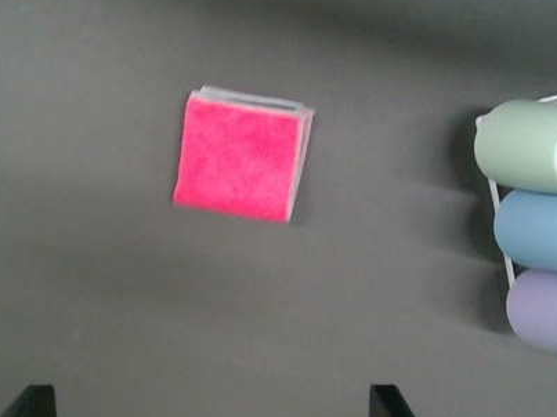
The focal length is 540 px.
Could a parallel gripper set to 70 mm close around the pink cloth? (yes/no) No.
